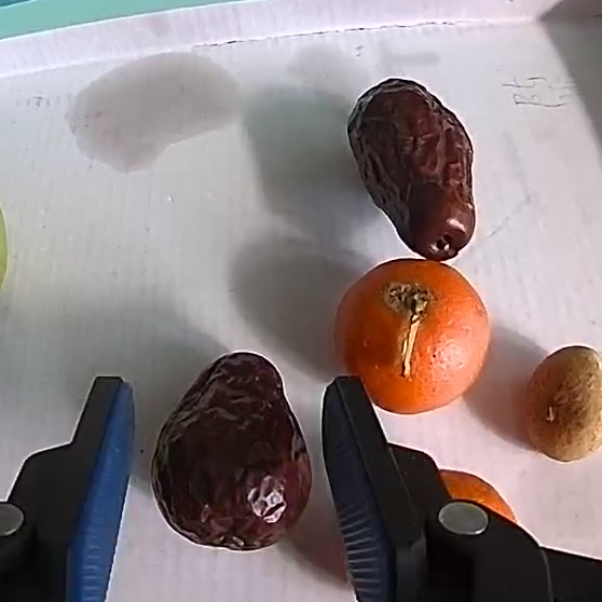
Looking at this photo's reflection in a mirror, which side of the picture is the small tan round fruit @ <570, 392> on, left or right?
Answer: left
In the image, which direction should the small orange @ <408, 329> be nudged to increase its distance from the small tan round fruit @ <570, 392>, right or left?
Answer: left
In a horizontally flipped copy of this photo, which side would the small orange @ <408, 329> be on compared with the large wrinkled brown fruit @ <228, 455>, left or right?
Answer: left
